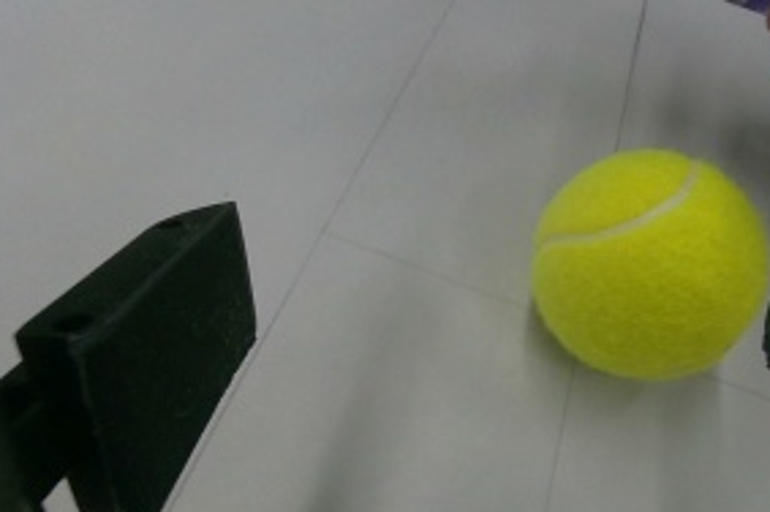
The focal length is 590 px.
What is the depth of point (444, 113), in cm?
24.4
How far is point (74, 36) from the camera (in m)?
0.220
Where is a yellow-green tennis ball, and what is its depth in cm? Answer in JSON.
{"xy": [651, 254], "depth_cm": 14.7}
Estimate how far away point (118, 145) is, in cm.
19.7
